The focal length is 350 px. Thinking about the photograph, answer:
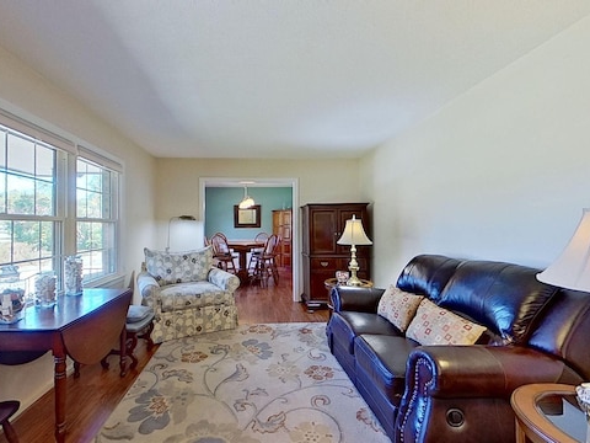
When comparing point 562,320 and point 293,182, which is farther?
point 293,182

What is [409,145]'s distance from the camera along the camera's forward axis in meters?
3.90

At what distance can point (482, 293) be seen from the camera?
217cm

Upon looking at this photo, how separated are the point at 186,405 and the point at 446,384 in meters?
1.61

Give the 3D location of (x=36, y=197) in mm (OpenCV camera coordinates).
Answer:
(-1903, -176, 2352)

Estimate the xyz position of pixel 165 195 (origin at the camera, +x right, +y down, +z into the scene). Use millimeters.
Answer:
(-2020, -409, 5172)

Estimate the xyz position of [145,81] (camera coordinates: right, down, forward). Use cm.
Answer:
(-110, -102, 243)

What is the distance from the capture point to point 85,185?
313cm

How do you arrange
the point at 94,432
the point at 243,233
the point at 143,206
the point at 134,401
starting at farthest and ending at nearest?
the point at 243,233
the point at 143,206
the point at 134,401
the point at 94,432

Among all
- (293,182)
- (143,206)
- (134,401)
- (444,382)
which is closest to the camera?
(444,382)

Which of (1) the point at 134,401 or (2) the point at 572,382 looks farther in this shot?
(1) the point at 134,401

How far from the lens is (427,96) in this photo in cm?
299

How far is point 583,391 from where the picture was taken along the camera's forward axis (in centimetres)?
131

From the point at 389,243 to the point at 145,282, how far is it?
2943mm

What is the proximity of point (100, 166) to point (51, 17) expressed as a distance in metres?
1.88

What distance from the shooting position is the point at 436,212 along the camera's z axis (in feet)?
11.1

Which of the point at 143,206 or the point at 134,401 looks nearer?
the point at 134,401

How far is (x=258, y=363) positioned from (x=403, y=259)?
6.77 ft

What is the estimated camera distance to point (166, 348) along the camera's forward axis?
322cm

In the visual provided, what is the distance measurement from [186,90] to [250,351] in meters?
2.36

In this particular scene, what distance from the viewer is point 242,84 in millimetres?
2577

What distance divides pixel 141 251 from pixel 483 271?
3.92m

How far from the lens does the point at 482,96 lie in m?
2.74
